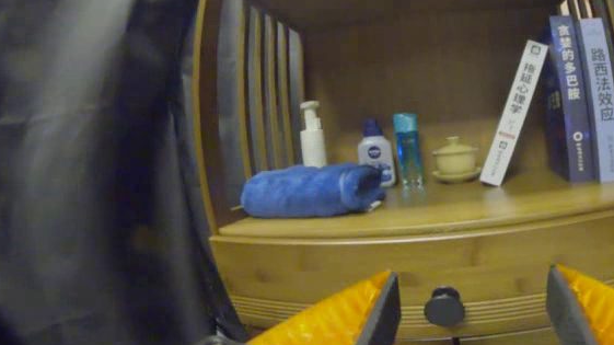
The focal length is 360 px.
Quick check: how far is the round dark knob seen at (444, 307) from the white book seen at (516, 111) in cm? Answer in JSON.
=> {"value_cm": 32.6}
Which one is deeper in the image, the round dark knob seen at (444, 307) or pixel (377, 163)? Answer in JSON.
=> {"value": "pixel (377, 163)"}
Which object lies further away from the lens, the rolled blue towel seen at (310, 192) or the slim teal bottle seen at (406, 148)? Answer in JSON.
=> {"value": "slim teal bottle"}
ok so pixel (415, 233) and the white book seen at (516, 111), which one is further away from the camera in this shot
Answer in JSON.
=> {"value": "white book seen at (516, 111)"}
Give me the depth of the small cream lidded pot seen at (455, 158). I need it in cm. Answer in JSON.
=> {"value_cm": 53.6}
